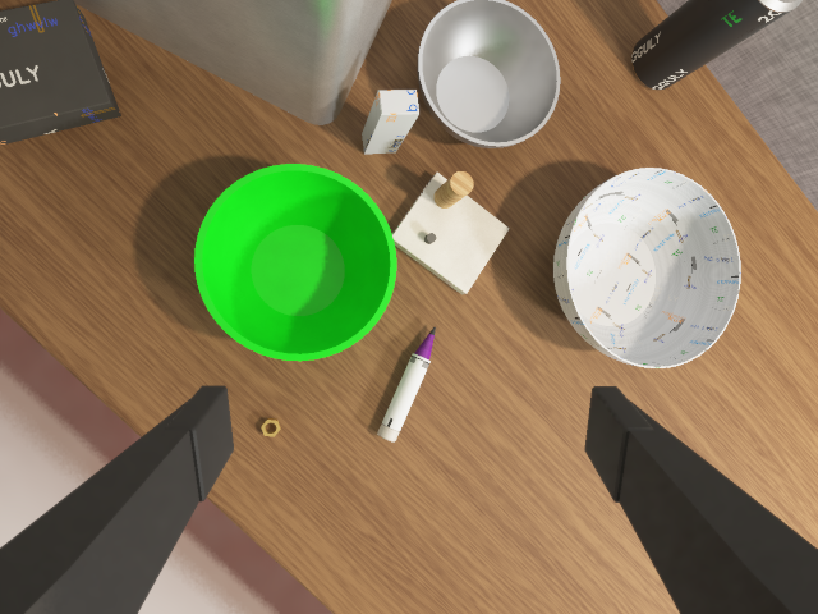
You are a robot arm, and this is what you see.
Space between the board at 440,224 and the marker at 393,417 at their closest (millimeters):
38mm
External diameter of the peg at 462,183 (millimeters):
18mm
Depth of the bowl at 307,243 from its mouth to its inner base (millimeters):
58mm
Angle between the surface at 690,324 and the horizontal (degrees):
65°
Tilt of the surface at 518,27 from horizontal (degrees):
70°
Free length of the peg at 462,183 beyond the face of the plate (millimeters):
46mm
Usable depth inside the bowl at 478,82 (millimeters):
41mm
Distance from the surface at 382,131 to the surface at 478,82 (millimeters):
124mm
